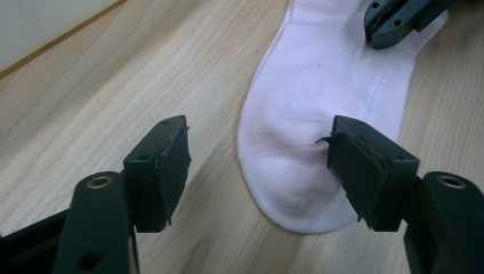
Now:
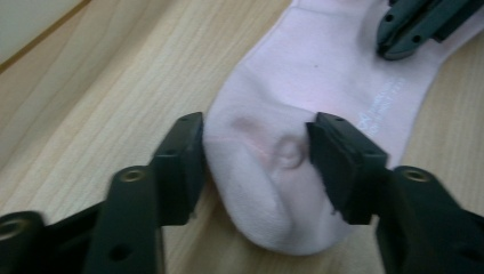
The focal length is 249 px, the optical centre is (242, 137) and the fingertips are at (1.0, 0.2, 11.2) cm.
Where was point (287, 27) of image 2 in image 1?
[286, 39]
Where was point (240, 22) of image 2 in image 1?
[253, 28]
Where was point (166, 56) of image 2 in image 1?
[188, 49]
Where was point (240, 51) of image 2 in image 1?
[251, 52]
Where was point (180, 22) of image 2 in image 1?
[202, 24]
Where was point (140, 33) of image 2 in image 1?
[167, 30]
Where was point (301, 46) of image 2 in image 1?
[304, 51]
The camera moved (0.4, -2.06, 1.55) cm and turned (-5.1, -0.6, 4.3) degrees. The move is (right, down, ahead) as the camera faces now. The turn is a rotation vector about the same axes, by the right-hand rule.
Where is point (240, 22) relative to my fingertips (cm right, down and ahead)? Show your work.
In image 1: (253, 28)
Lens distortion: small
With the camera's turn undone = (253, 28) rotated by (5.1, 0.6, -4.3) degrees = (247, 0)
Parallax in y = 0 - 22 = -22 px
Pixels from centre = 0 - 137 = -137 px
Depth = (focal length * move down - pixels from centre * move ahead) / parallax = (249 * (-2.06) - (-137) * 1.55) / (-22) = (-512.94 - (-212.35)) / (-22) = -300.59 / (-22) = 13.7 cm
Right of the camera = (x - centre x) * depth / focal length = (240 - 242) * 13.7 / 249 = -0.1 cm
Down from the camera = (y - centre y) * depth / focal length = (22 - 137) * 13.7 / 249 = -6.3 cm
Offset = (right, down, depth) - fingertips = (-0.1, -6.3, 13.7) - (1.0, 0.2, 11.2) = (-1.1, -6.5, 2.5) cm
Between the fingers? no
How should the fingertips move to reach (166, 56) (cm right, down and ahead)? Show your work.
In image 1: (188, 49)
Lens distortion: small
With the camera's turn undone = (188, 49) rotated by (5.1, 0.6, -4.3) degrees = (181, 28)
Parallax in y = 28 - 56 = -28 px
Pixels from centre = 28 - 137 = -109 px
Depth = (focal length * move down - pixels from centre * move ahead) / parallax = (249 * (-2.06) - (-109) * 1.55) / (-28) = (-512.94 - (-168.95)) / (-28) = -343.99 / (-28) = 12.3 cm
Right of the camera = (x - centre x) * depth / focal length = (166 - 242) * 12.3 / 249 = -3.8 cm
Down from the camera = (y - centre y) * depth / focal length = (56 - 137) * 12.3 / 249 = -4.0 cm
Offset = (right, down, depth) - fingertips = (-3.8, -4.0, 12.3) - (1.0, 0.2, 11.2) = (-4.8, -4.2, 1.1) cm
Between the fingers? no
